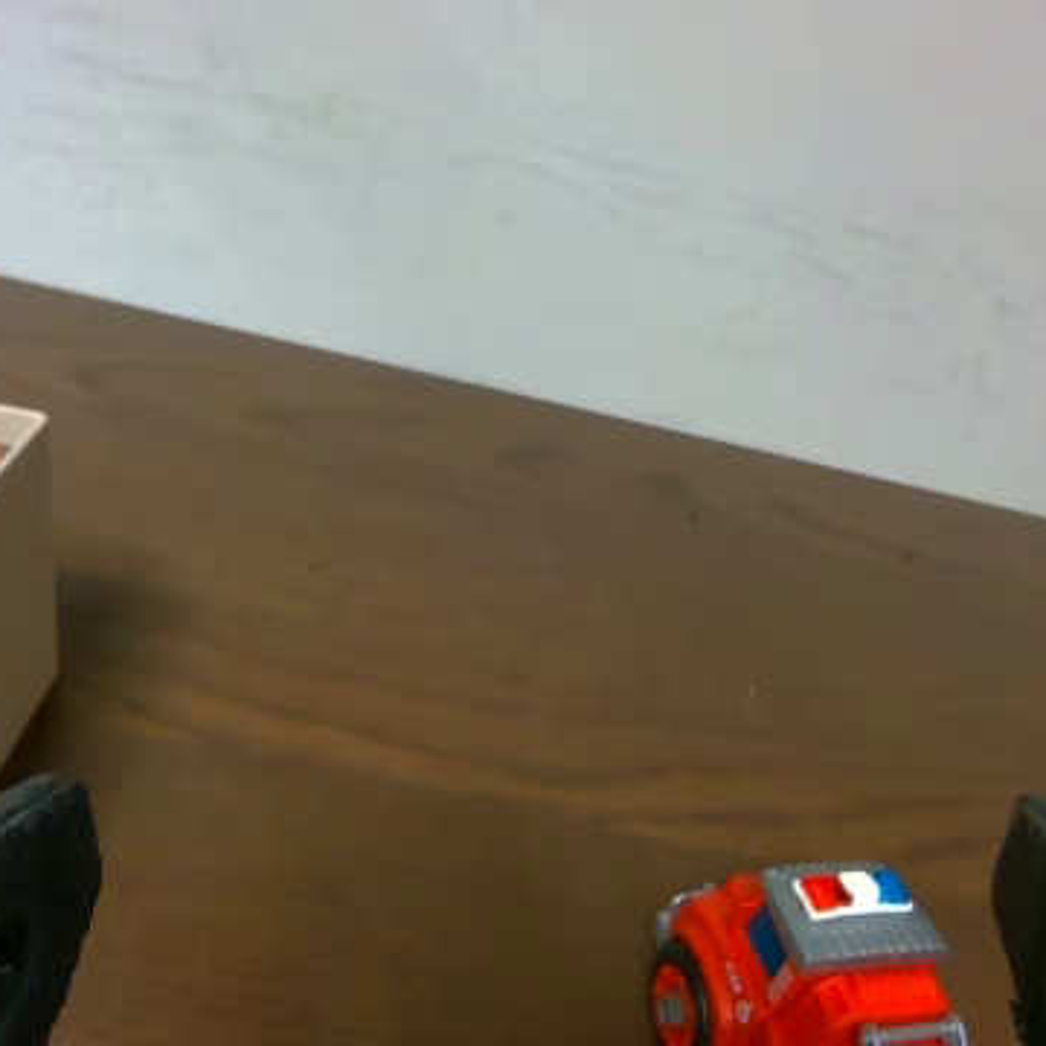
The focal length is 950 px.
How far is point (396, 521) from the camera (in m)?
0.458
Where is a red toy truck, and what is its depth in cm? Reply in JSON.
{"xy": [803, 948], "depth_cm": 21.8}
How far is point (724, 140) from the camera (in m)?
0.532
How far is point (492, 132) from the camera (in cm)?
53.4
